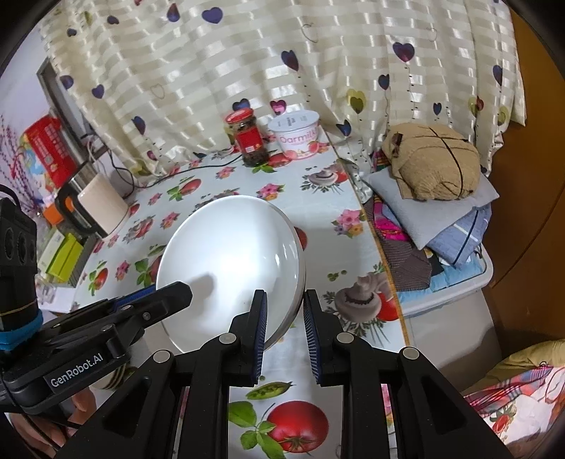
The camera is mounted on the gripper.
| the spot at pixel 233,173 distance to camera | 50.3 cm |
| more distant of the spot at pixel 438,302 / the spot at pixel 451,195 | the spot at pixel 438,302 |
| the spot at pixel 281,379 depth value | 20.8 cm |
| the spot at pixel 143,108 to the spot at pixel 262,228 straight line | 54.5 cm |
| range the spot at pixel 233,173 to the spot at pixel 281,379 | 45.0 cm |
